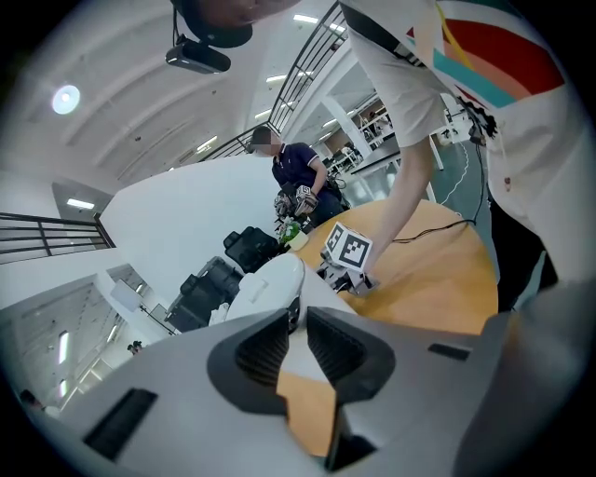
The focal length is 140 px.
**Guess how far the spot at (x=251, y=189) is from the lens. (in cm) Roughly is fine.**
Approximately 303 centimetres.

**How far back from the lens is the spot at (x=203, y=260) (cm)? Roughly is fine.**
Approximately 255 centimetres.

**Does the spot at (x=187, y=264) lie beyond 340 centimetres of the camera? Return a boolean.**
False

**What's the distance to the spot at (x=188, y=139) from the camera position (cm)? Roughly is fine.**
Approximately 498 centimetres.

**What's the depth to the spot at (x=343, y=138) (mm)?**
Approximately 6569 millimetres.

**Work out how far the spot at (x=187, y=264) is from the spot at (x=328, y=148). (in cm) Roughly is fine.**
Approximately 844 centimetres.

